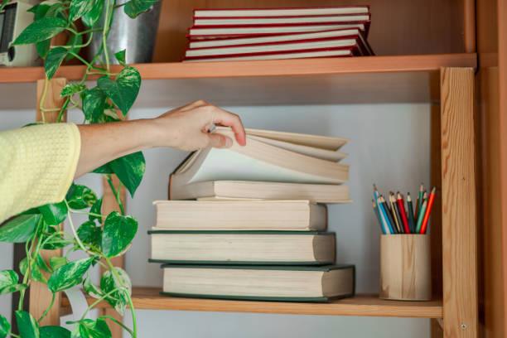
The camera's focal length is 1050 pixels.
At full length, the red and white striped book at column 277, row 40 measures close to 0.25 metres.
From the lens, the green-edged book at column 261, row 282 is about 1.43 metres away.
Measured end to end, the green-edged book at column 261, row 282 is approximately 0.26 metres.
